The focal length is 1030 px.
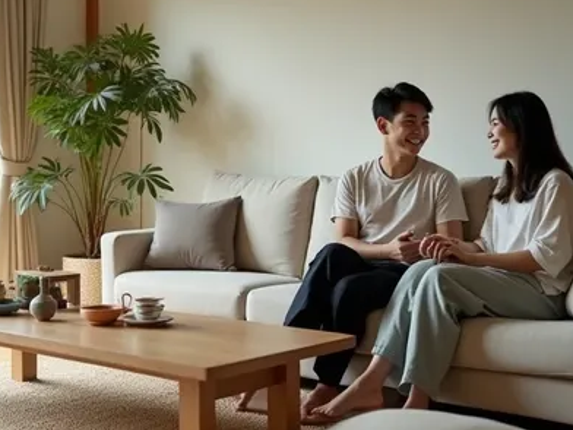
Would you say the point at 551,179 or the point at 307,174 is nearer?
the point at 551,179

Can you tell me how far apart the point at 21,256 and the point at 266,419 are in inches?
102

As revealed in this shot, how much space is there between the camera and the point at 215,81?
543 centimetres

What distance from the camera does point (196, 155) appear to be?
555 cm

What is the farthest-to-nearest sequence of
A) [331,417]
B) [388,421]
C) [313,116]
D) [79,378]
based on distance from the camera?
[313,116]
[79,378]
[331,417]
[388,421]

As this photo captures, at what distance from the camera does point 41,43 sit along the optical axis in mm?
5745

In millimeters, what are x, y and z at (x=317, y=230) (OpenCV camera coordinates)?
(137, 67, 4541)

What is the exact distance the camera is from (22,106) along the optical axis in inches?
221

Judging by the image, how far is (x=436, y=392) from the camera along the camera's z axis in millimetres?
3385

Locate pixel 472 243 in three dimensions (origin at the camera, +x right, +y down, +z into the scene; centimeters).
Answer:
(68, 10, 383)

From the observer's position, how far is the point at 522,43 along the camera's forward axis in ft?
14.1

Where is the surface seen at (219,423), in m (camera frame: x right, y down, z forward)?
(-0.22, 0.70, 3.46)

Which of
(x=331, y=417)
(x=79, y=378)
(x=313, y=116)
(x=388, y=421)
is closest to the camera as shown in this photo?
(x=388, y=421)

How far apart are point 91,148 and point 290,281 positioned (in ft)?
5.23

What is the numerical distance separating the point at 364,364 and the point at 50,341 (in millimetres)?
1164

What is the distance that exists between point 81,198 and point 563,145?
9.61 feet

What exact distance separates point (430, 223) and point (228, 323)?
3.10 feet

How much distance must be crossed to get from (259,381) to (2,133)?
2987 millimetres

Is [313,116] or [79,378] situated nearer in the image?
[79,378]

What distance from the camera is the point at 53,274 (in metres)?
3.88

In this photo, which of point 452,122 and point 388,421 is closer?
point 388,421

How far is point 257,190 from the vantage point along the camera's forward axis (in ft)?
15.7

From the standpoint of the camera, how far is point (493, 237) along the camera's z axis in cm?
378
